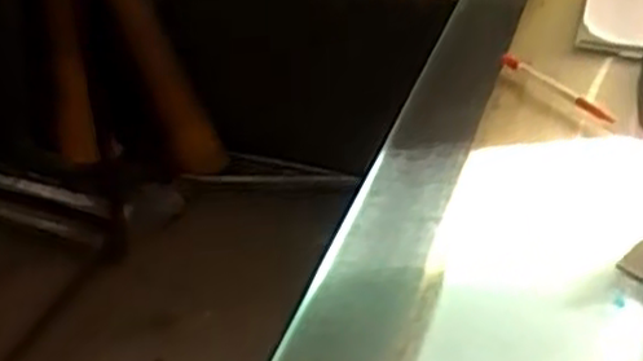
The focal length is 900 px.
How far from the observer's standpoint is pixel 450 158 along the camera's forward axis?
74.5 centimetres

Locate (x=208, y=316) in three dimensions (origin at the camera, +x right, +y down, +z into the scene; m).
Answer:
(-0.196, 0.237, 1.604)

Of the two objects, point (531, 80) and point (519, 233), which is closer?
point (519, 233)

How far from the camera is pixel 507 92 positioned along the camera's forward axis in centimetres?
83.5

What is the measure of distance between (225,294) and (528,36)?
2.832 ft

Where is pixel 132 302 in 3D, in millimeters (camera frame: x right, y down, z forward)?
(-330, 212, 1608)

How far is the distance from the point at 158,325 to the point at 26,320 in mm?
220

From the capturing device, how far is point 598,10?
3.039 feet

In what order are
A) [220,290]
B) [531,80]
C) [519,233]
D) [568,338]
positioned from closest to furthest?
[568,338]
[519,233]
[531,80]
[220,290]

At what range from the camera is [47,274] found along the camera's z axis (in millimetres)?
1598

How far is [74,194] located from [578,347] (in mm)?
1373

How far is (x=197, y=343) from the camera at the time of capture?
1.578 m

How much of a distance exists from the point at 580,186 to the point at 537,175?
37mm

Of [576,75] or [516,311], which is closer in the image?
[516,311]

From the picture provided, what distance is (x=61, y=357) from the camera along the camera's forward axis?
1.545 metres

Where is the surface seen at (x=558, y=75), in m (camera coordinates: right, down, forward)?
(0.226, -0.100, 0.851)

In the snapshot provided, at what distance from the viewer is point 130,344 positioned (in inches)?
61.59

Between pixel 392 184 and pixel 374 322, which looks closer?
pixel 374 322

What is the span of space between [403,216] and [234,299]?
981 mm

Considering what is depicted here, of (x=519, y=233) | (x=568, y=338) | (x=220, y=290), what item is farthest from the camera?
(x=220, y=290)

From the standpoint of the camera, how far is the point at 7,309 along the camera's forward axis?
1568 millimetres

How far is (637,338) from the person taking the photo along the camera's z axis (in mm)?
606

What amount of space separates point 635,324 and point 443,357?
0.466 feet
